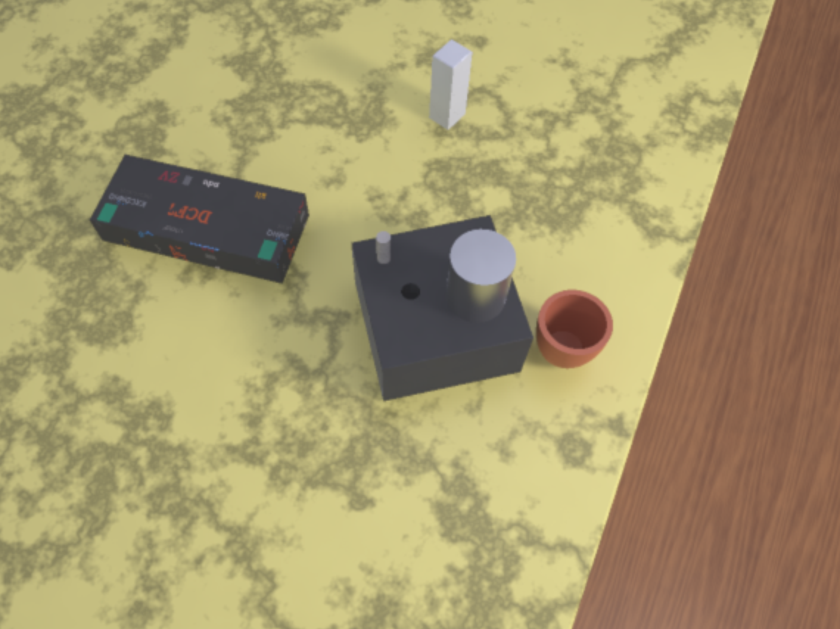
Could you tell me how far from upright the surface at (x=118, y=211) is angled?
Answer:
about 90°
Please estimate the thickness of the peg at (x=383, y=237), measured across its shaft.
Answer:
about 0.9 cm
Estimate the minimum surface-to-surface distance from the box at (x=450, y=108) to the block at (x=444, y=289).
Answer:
about 12.7 cm
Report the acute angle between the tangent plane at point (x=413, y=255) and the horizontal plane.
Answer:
about 0°
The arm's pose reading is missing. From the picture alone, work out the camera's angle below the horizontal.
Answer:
about 62°
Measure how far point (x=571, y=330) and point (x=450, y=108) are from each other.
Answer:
about 20.9 cm
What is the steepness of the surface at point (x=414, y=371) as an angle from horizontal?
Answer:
about 90°
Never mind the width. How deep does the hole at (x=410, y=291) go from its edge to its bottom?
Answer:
about 1.3 cm
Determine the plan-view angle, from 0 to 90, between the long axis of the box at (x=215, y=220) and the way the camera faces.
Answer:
about 78°
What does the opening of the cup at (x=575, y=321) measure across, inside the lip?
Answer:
about 4.1 cm
